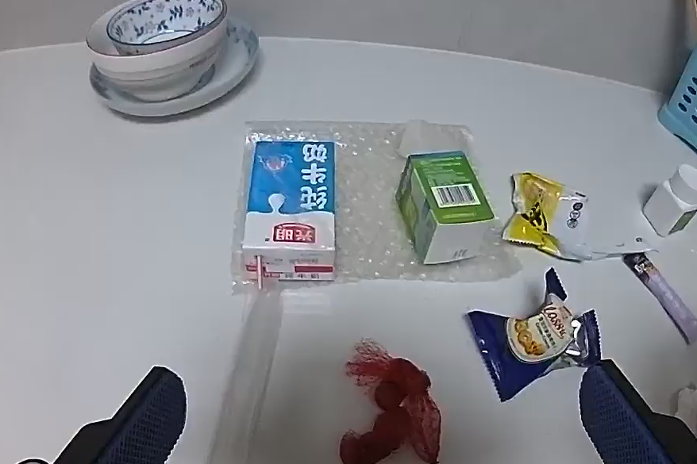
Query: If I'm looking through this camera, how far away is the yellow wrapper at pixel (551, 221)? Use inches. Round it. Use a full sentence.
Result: The yellow wrapper at pixel (551, 221) has a depth from the camera of 17 in.
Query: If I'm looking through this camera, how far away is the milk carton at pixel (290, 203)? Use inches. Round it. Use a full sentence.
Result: The milk carton at pixel (290, 203) has a depth from the camera of 14 in.
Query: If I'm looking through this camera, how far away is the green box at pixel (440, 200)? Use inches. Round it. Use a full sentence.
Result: The green box at pixel (440, 200) has a depth from the camera of 14 in.
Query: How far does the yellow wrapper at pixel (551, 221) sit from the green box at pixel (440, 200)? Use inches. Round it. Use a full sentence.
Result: The green box at pixel (440, 200) and the yellow wrapper at pixel (551, 221) are 5 in apart.
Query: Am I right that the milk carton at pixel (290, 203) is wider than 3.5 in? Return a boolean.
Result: False
